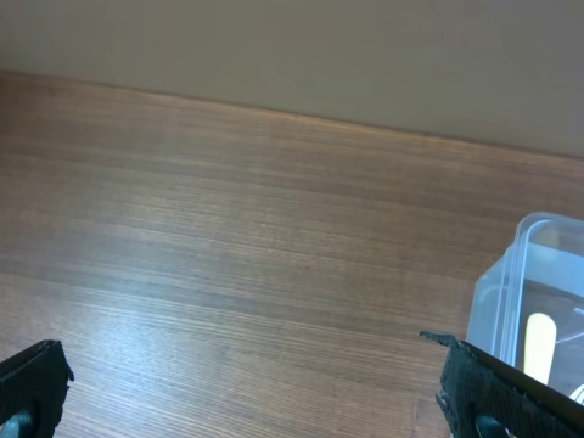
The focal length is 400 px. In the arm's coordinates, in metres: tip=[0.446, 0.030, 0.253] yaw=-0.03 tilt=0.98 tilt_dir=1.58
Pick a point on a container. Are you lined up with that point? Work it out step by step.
Container: at (568, 273)
Going straight down, the gripper lands at: (277, 419)
Offset right in the image ≈ 0.245 m
Offset up in the image ≈ 0.105 m
Image right, in the arm's axes = (cos(yaw), sin(yaw)) = (cos(-0.03), sin(-0.03)) = (1.000, -0.030)
Image up, in the arm's axes = (-sin(yaw), cos(yaw)) = (0.030, 1.000)
Move = offset right · image right + offset up · image up = 0.245 · (1.000, -0.030) + 0.105 · (0.030, 1.000) = (0.248, 0.098) m
Target = tip + move = (0.446, 0.030) + (0.248, 0.098) = (0.694, 0.128) m
Distance to move = √(0.248² + 0.098²) = 0.267 m
Lined up (within 0.02 m)? 0.267 ≥ 0.02, so no
